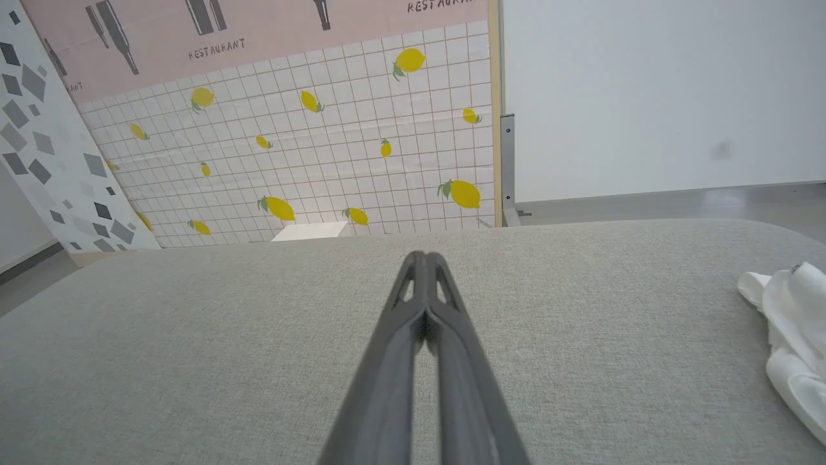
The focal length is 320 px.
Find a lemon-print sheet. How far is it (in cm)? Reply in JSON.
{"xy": [337, 133], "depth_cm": 87.5}
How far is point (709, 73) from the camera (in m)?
0.82
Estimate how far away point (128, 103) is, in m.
0.93
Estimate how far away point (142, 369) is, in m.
0.27
